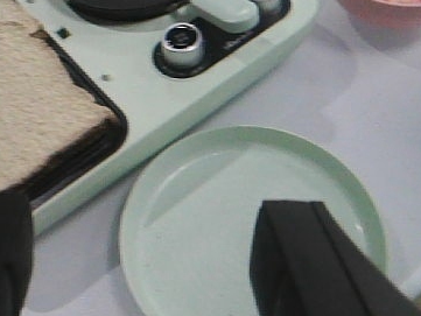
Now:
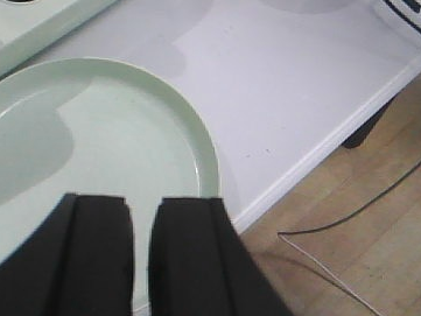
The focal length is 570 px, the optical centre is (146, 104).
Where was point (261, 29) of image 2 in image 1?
[410, 92]
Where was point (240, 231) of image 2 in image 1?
[410, 290]
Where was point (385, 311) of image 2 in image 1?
out of view
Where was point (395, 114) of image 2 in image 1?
out of view
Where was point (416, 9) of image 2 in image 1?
out of view
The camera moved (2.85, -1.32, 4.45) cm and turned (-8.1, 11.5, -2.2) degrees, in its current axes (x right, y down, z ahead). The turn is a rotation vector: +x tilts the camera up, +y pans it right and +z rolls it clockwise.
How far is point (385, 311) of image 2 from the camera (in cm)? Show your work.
In image 1: out of view, so can't triangulate
Depth by eye ≈ 113.9 cm
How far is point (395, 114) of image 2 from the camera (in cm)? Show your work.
In image 1: out of view, so can't triangulate
Depth by eye ≈ 136.9 cm
